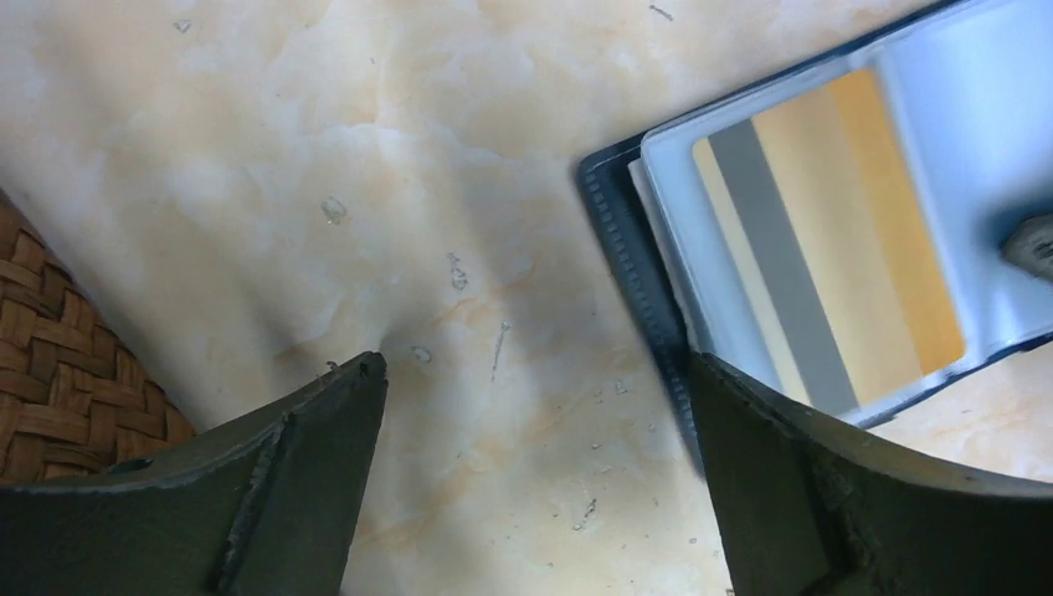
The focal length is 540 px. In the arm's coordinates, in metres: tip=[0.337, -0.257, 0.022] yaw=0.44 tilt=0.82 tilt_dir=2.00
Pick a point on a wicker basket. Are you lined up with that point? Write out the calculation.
Wicker basket: at (90, 416)
Going straight down, the gripper lands at: (535, 363)
Gap right in the picture ≈ -0.104 m
Gap up in the picture ≈ -0.008 m
Picture right, in the arm's axes = (cos(yaw), sin(yaw)) = (cos(0.44), sin(0.44)) = (0.905, 0.426)
Picture up, in the arm's axes = (-sin(yaw), cos(yaw)) = (-0.426, 0.905)
Move = gap right × picture right + gap up × picture up = -0.104 × (0.905, 0.426) + (-0.008) × (-0.426, 0.905) = (-0.091, -0.052) m
Goal = tip + move = (0.337, -0.257) + (-0.091, -0.052) = (0.246, -0.309) m
Length of the move = √((-0.091)² + (-0.052)²) = 0.105 m
Lined up (within 0.02 m)? 0.105 ≥ 0.02, so no
